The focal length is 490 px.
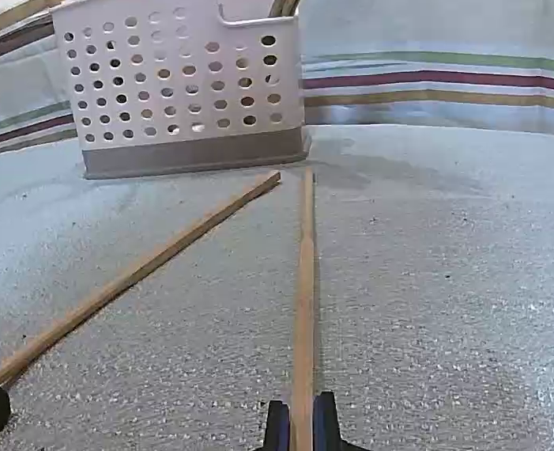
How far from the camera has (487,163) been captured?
0.318 m

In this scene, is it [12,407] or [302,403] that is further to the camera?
[12,407]

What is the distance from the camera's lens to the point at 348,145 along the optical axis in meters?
0.372

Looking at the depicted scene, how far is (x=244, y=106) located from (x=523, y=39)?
0.311 metres

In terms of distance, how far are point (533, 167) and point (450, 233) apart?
0.132 m

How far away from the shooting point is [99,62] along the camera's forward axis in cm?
33.7

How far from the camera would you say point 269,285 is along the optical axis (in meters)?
0.208

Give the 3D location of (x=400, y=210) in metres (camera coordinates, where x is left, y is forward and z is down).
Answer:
(-0.068, 0.261, -0.009)

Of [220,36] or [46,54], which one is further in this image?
[46,54]

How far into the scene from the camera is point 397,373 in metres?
0.152

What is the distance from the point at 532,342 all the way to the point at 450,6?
0.402 meters

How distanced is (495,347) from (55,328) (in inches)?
6.97

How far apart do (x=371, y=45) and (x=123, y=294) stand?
388mm

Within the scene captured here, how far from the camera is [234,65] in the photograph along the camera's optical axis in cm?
32.8

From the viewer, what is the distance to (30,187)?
0.385m

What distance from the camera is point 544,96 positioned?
45.1cm

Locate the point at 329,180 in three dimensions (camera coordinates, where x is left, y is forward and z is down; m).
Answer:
(-0.033, 0.311, -0.030)

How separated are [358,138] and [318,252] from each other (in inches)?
7.28

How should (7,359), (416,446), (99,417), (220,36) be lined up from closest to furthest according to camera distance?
(416,446) → (99,417) → (7,359) → (220,36)

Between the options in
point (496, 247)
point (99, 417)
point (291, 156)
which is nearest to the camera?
point (99, 417)

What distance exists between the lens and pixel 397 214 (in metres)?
0.257

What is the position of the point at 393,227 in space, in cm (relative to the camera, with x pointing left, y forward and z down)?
(-5.9, 24.3, 0.0)

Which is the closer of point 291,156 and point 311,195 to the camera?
point 311,195
